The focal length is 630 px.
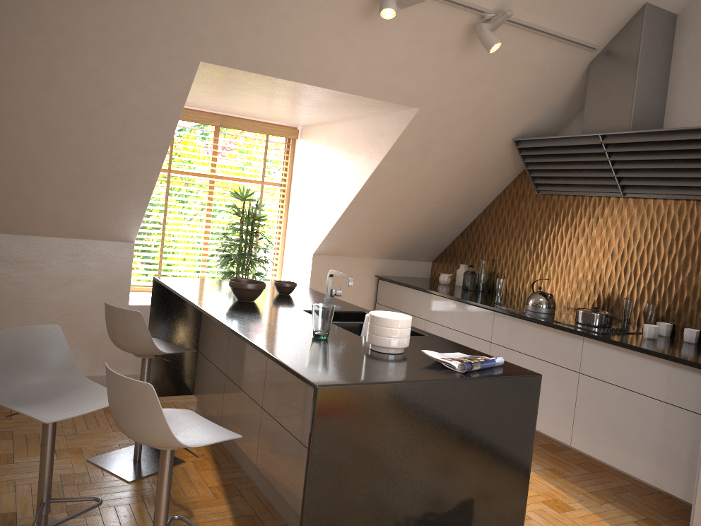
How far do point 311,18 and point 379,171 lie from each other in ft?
4.86

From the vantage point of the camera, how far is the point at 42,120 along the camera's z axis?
3.44 metres

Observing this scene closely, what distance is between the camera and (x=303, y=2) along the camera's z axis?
3.16m

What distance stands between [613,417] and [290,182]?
3.45 metres

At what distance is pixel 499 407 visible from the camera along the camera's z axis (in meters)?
2.40

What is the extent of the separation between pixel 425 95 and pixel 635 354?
6.46 feet

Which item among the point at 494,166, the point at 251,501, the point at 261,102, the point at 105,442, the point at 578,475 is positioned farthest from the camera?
the point at 494,166

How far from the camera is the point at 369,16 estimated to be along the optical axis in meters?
3.33

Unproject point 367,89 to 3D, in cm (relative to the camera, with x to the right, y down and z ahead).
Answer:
(10, -106, 380)

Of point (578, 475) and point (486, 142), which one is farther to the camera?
point (486, 142)

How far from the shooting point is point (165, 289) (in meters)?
4.14

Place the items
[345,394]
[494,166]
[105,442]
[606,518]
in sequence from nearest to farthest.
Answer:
[345,394] → [606,518] → [105,442] → [494,166]

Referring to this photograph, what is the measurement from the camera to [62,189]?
3.94 meters

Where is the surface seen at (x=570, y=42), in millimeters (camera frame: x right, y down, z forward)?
(1364, -1363, 3813)

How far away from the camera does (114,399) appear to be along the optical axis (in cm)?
211

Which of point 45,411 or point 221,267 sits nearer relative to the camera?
point 45,411

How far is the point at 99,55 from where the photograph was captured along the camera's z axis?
316 cm

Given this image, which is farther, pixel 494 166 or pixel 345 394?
pixel 494 166

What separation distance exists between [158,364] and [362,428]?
2.46 metres

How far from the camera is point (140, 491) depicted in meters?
3.14

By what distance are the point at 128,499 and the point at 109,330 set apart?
2.75 ft

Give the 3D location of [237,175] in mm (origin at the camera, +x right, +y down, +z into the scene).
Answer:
(-1012, -785, 5601)

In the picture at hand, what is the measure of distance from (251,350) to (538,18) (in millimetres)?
2529
